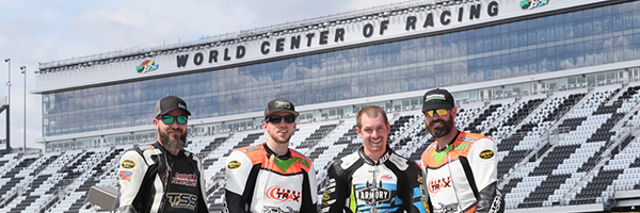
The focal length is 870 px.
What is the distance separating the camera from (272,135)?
881 cm

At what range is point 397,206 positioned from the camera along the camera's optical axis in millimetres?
8758

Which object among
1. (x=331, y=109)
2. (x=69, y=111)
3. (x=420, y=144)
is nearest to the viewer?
(x=420, y=144)

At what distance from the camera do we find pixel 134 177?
8.20 metres

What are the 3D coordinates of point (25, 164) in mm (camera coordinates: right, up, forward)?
(-22890, -4512, 67375)

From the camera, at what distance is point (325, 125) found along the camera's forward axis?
57.7 m

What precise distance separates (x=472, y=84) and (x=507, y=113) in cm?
437

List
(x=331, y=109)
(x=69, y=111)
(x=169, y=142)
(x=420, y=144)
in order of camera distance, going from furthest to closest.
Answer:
(x=69, y=111), (x=331, y=109), (x=420, y=144), (x=169, y=142)

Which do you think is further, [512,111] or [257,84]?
[257,84]

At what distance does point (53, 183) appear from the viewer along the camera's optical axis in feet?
201

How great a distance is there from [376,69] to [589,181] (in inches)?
866

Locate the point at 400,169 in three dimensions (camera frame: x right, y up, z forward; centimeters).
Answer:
(82, -65, 886)

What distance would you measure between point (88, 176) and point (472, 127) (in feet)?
91.2

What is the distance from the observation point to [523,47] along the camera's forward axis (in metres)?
52.0

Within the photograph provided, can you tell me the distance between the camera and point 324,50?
59.2 meters

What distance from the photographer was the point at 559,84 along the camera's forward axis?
51.0m

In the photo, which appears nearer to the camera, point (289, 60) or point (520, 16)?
point (520, 16)

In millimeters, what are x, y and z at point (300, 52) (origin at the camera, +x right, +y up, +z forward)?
(-1361, 3715, 59875)

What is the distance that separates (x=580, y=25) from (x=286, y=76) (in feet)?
67.9

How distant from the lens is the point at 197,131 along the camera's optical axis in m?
64.7

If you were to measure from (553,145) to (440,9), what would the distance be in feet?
45.8

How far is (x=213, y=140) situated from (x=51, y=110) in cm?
1777

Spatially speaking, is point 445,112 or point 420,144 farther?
point 420,144
